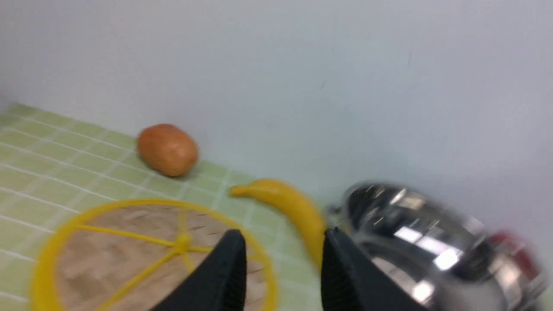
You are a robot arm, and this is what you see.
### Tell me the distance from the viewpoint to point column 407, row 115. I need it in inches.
20.9 in.

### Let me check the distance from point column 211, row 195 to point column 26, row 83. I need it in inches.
11.3 in.

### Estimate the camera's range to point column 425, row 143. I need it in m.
0.553 m.

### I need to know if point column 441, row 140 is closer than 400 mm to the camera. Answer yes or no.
No.

